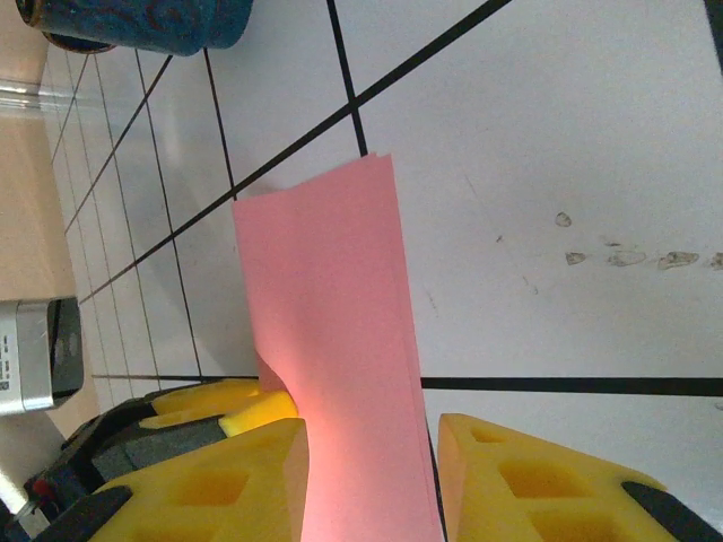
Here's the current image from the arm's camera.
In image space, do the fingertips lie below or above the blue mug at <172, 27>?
below
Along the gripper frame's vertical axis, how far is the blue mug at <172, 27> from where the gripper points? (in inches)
3.3 in up
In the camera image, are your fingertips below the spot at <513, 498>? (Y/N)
N
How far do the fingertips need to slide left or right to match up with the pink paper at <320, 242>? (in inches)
0.8 in to the left
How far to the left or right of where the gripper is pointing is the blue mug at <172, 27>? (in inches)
3.1 in to the left
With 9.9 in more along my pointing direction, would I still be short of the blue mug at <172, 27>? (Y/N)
N
